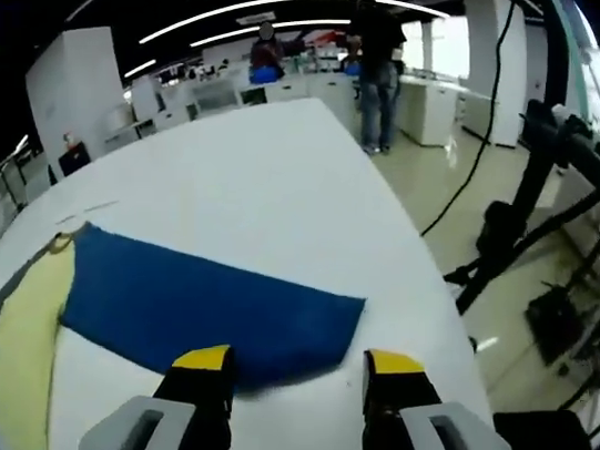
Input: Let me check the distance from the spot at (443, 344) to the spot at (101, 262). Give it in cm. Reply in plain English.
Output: Looks like 37.3 centimeters.
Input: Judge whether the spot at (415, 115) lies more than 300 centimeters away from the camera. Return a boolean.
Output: False
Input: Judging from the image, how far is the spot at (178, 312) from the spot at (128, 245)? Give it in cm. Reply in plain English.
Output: Around 15.1 centimeters, point to point.
